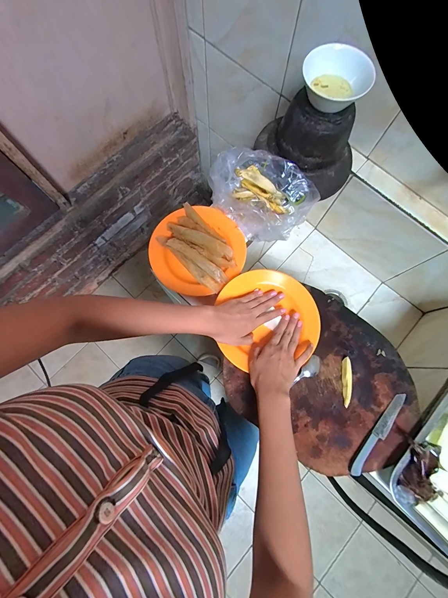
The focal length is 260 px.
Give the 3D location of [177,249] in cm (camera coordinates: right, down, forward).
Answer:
(-10.0, -10.7, 56.3)

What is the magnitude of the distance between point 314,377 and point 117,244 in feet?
3.560

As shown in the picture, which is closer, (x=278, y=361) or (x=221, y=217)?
(x=278, y=361)

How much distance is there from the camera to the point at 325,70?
49.6cm

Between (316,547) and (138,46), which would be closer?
(138,46)

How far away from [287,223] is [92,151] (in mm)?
797

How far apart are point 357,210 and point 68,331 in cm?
77.9

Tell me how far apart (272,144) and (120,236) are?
2.820 feet

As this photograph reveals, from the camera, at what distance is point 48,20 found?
639 mm

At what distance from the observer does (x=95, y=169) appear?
97.4cm

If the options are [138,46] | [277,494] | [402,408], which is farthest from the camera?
[138,46]

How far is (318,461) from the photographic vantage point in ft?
1.644

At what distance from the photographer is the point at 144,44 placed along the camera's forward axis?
0.852 m

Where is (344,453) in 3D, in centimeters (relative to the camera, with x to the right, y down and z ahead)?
(23.0, 29.5, 50.1)

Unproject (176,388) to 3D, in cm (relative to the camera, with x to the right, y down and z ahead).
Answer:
(-7.8, 14.7, 43.3)

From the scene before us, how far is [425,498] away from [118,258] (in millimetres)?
1380

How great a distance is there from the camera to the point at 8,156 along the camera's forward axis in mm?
689

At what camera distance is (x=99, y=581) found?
0.146 m

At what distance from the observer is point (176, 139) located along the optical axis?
1.098m

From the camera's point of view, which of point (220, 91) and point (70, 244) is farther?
point (70, 244)

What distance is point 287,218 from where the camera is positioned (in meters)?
0.570

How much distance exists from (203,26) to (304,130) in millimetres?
562

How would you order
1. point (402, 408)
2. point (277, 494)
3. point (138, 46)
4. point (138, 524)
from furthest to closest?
point (138, 46) > point (402, 408) > point (277, 494) > point (138, 524)
